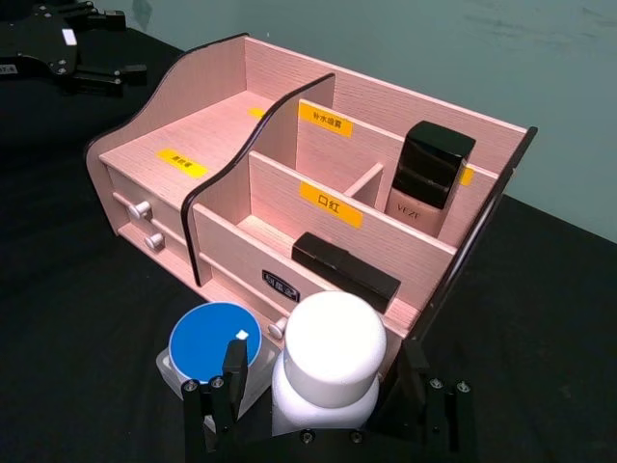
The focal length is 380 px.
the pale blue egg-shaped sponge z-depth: no pale blue egg-shaped sponge in this image
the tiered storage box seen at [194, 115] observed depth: 36 cm
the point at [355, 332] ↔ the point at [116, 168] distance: 25 cm
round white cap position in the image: [333, 339]
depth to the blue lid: 22 cm
